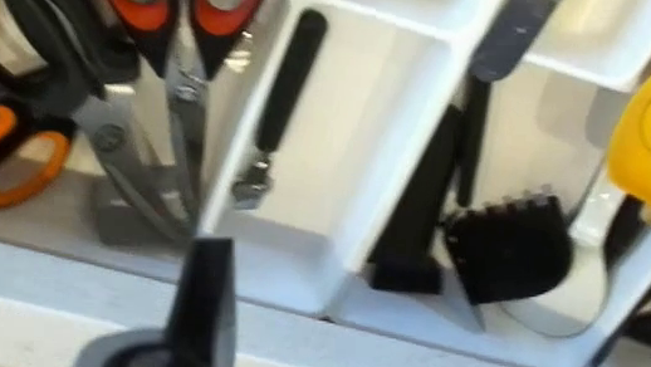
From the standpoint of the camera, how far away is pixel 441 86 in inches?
20.31

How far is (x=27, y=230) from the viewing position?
561mm

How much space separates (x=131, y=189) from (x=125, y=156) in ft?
0.081

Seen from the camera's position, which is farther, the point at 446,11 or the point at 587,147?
the point at 587,147

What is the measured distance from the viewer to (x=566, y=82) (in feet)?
1.852

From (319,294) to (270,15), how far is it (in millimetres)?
204

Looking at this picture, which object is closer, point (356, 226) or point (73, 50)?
point (73, 50)

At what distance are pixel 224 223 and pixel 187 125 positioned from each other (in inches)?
4.03

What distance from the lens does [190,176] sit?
54.9cm

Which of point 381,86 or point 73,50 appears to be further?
point 381,86

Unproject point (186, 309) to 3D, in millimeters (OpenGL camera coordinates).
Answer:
(-20, -18, -131)

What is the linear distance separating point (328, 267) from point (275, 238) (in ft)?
0.133

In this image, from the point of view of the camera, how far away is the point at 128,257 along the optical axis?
57.8 cm

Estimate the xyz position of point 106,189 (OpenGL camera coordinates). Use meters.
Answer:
(-0.140, -0.003, -0.584)

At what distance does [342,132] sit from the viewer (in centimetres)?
57.9

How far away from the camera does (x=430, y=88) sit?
1.719ft

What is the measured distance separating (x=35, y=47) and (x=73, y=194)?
127 millimetres

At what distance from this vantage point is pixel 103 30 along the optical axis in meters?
0.481

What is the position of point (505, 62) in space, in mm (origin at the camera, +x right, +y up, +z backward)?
(97, 66, -500)

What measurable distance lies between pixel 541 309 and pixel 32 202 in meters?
0.351

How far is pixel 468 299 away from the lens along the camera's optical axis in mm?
637
